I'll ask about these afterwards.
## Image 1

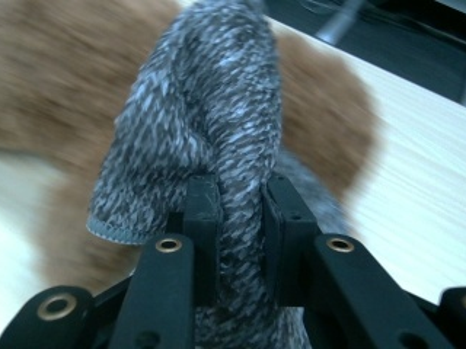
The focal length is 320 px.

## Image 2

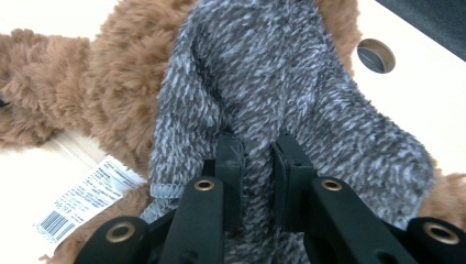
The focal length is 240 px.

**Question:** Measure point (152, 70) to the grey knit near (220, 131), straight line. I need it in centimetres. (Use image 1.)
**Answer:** 3.1 cm

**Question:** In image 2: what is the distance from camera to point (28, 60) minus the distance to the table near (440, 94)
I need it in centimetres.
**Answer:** -12.5 cm

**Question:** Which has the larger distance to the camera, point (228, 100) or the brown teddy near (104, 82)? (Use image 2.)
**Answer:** the brown teddy near (104, 82)

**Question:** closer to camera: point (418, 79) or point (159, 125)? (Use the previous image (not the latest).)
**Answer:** point (159, 125)

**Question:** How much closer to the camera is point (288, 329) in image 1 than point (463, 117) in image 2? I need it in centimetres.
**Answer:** 17.9 cm

